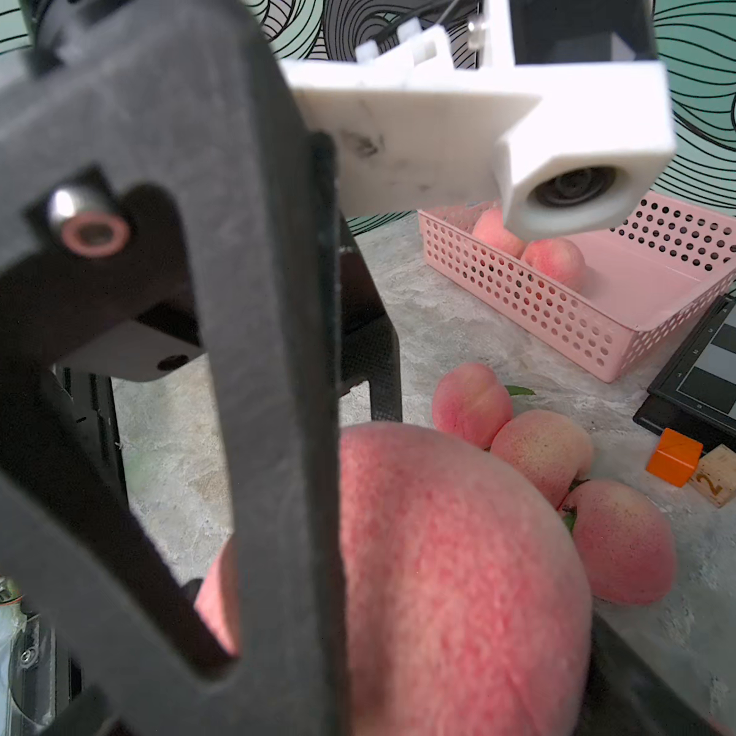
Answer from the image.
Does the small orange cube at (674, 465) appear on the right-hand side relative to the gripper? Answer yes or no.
Yes
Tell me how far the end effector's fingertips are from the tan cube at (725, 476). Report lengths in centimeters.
approx 36.7 cm
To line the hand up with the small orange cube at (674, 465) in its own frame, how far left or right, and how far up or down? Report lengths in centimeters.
Right by 25.5 cm, down by 13.7 cm
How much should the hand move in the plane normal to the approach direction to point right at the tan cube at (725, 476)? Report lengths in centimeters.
Right by 28.1 cm, down by 13.2 cm
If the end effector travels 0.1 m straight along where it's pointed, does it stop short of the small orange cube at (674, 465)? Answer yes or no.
Yes
